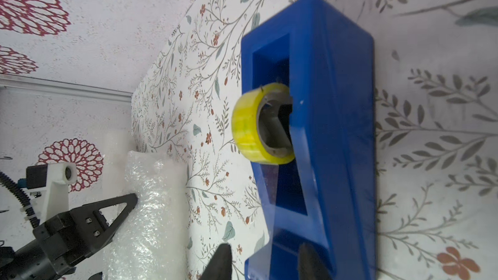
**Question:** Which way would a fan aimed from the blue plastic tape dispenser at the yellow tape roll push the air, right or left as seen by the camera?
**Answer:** left

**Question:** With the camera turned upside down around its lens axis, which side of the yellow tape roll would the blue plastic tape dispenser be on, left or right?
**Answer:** left

